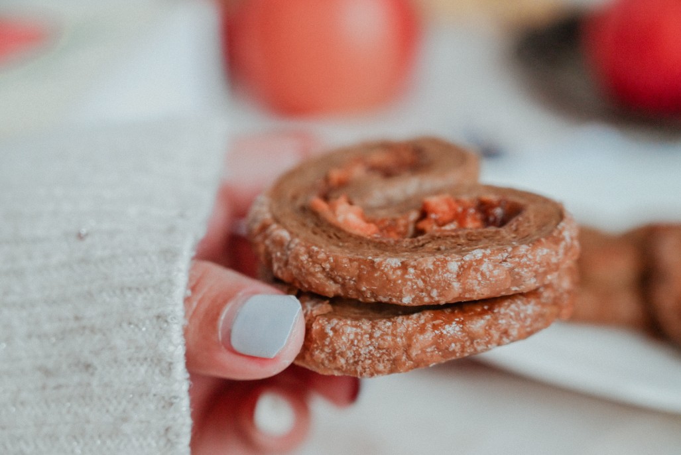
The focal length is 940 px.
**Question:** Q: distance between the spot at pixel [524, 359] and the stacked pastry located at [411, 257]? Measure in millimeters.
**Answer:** 58

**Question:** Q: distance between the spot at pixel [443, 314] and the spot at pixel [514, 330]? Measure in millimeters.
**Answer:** 12

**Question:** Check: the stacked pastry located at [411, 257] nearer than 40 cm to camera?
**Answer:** Yes

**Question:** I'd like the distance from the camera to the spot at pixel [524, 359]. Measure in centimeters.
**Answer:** 19.7

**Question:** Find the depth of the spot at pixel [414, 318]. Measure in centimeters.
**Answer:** 15.3

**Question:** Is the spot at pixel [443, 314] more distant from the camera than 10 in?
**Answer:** No

